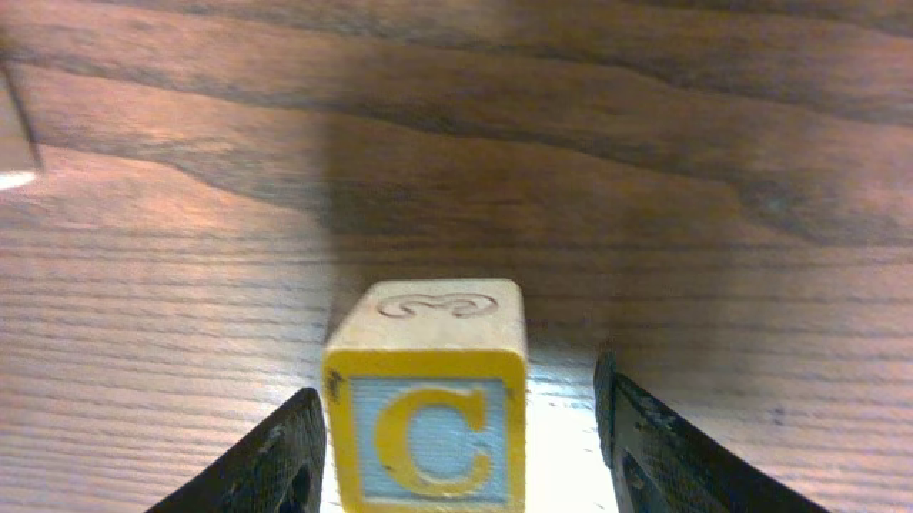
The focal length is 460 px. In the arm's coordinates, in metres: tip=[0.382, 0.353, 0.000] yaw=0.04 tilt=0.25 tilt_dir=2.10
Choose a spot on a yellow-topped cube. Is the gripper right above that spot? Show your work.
Yellow-topped cube: at (425, 349)
Going straight down, the gripper lands at: (450, 424)
Gap right in the picture ≈ 0.000 m
Gap up in the picture ≈ 0.027 m
Picture right, in the arm's axes = (cos(yaw), sin(yaw)) = (cos(0.04), sin(0.04)) = (0.999, 0.040)
Picture up, in the arm's axes = (-sin(yaw), cos(yaw)) = (-0.040, 0.999)
Move = gap right × picture right + gap up × picture up = 0.000 × (0.999, 0.040) + 0.027 × (-0.040, 0.999) = (-0.001, 0.027) m
New position = tip + move = (0.382, 0.353) + (-0.001, 0.027) = (0.381, 0.380) m
Distance to move = √((-0.001)² + 0.027²) = 0.027 m
Lined up (within 0.02 m)? 0.027 ≥ 0.02, so no
